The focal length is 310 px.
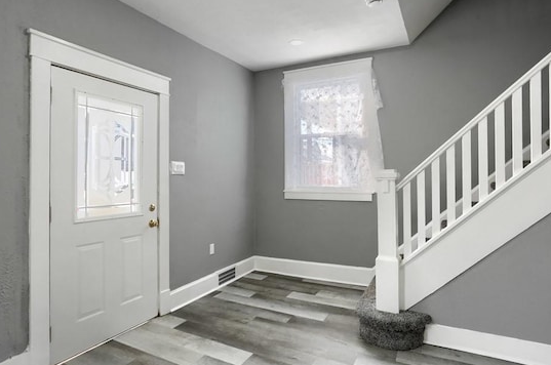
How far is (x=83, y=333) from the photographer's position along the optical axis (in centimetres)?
228

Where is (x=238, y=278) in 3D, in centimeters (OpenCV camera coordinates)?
(-46, 119, 392)

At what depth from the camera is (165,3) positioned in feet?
8.20

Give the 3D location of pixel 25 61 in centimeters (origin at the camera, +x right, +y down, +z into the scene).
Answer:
(-155, -76, 191)

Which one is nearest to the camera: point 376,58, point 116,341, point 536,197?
point 536,197

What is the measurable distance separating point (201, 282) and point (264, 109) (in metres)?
2.32

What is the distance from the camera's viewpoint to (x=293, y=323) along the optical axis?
8.92 ft

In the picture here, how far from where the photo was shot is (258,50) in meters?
3.49

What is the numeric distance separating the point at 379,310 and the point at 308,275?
158 centimetres

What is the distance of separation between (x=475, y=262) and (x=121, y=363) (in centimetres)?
253

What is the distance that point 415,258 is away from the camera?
239cm

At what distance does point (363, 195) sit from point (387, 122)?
880 millimetres

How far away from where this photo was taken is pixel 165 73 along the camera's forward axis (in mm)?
2891

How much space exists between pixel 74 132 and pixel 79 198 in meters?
0.47

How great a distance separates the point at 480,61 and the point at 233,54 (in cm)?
263

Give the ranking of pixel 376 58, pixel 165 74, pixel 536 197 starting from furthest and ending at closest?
pixel 376 58, pixel 165 74, pixel 536 197

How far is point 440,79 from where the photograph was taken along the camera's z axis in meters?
3.27

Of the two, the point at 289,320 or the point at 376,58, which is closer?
the point at 289,320

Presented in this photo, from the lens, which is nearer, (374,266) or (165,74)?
(165,74)

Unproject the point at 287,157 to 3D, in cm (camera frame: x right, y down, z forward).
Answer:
(16, -33, 404)

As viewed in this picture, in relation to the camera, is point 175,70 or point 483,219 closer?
point 483,219

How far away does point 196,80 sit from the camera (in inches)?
128

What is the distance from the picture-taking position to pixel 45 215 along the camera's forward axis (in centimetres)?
203
